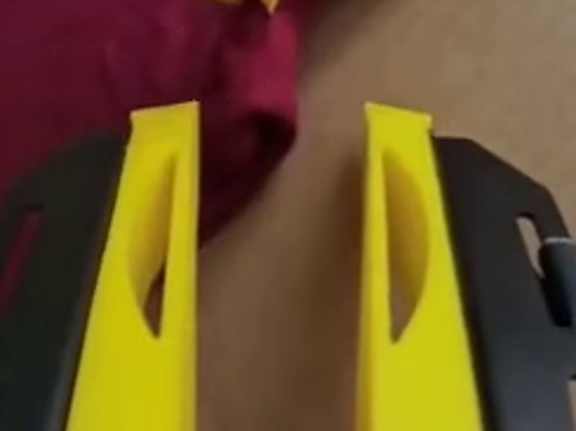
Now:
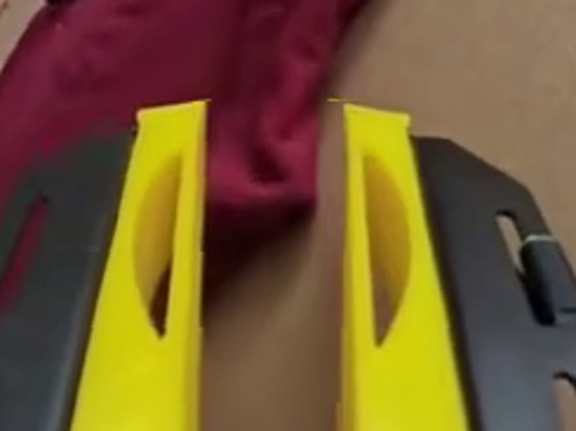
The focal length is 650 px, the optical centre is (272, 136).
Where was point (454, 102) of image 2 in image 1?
[515, 69]
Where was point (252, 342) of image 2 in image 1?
[242, 278]
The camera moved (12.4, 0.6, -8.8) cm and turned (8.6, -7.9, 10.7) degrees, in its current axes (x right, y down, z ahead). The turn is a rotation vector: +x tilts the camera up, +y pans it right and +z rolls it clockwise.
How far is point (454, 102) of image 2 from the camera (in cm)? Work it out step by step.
In image 1: (515, 69)
Lens distortion: too large to triangulate
Estimated depth ≈ 67.5 cm
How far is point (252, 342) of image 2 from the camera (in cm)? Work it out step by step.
In image 1: (242, 278)
Lens distortion: small
Without the rotation = (242, 278) rotated by (-8.6, 7.9, -10.7) degrees = (370, 380)
Parallax in x = 370 - 252 = 118 px
Pixels from centre = 370 - 272 = 98 px
Depth = (focal length × move right - pixels from centre × move ahead) / parallax = (650 × 12.4 - 98 × (-8.8)) / 118 = (8060 - (-862.4)) / 118 = 8922.4 / 118 = 75.6 cm
